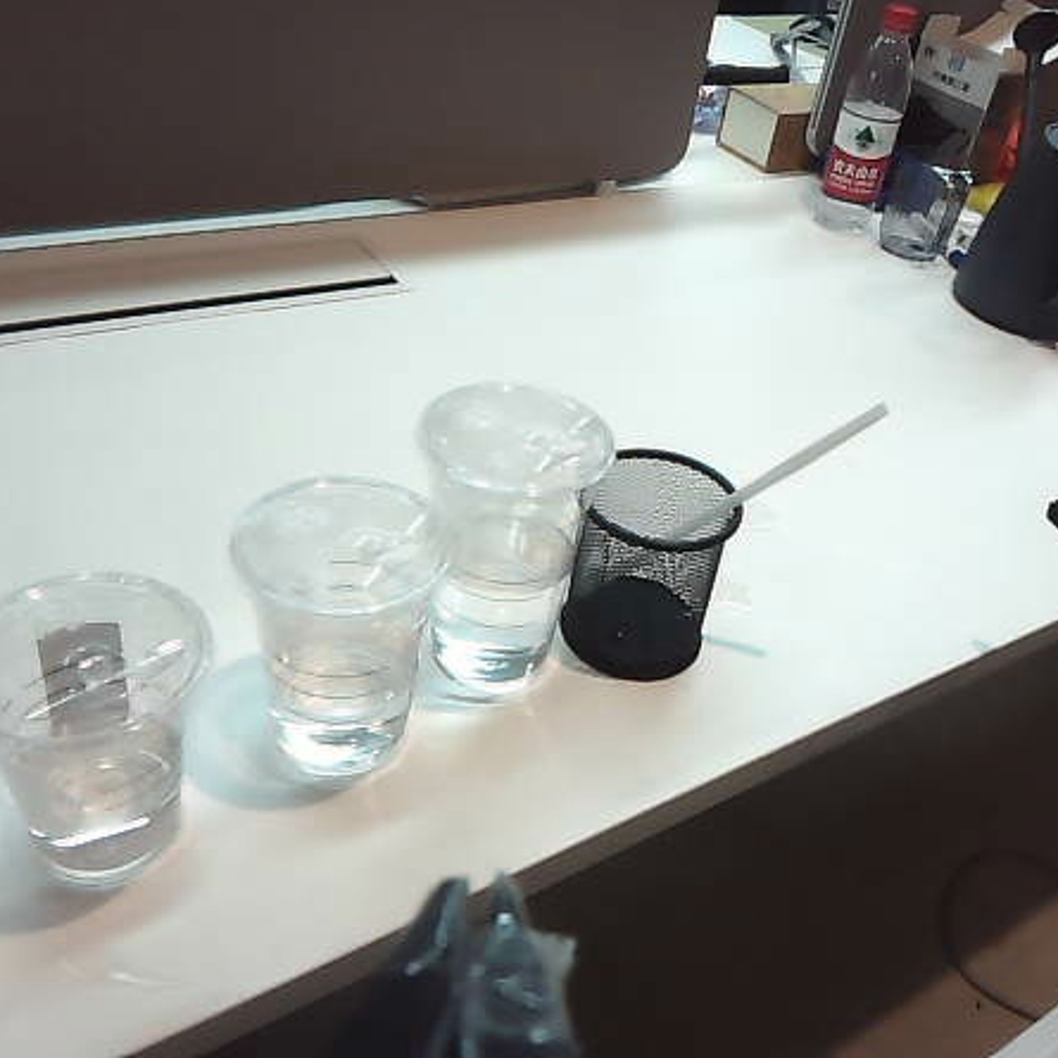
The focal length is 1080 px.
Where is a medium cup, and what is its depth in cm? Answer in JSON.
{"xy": [72, 676], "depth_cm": 42.3}
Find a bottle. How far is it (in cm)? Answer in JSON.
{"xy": [876, 101], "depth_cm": 117.3}
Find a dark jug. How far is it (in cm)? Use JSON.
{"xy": [1040, 255], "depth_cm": 102.5}
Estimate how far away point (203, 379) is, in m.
0.789
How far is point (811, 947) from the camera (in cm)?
132.7
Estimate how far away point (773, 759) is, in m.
0.582
